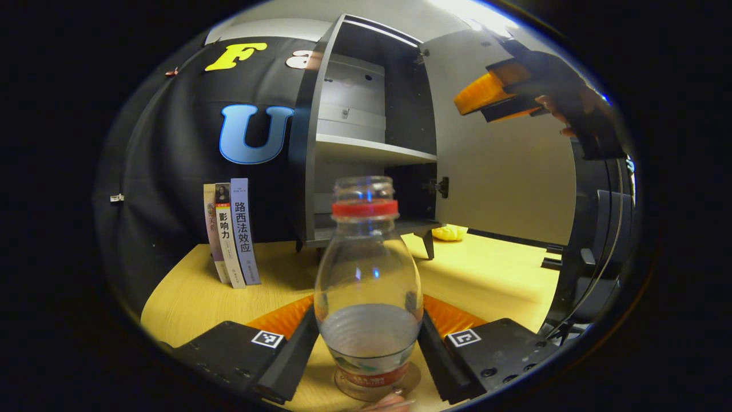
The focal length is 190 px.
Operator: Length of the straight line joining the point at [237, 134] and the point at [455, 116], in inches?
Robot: Roughly 30 inches.
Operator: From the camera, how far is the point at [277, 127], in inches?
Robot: 24 inches, roughly.
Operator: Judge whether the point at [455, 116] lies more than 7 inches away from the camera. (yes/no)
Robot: Yes.
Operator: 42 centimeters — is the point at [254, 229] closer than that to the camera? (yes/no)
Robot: No.
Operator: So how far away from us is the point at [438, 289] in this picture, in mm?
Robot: I'd say 360 millimeters.
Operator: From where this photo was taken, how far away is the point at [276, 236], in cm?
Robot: Estimated at 67 centimeters.
